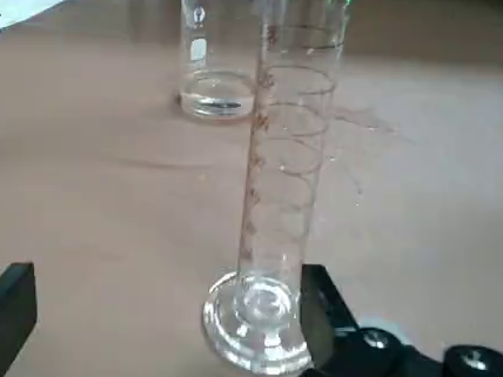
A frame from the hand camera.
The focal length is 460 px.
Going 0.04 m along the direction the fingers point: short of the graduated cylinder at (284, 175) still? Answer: Nope.
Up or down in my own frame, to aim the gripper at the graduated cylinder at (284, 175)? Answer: Up.
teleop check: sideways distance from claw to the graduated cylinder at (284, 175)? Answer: Right 4.2 cm.
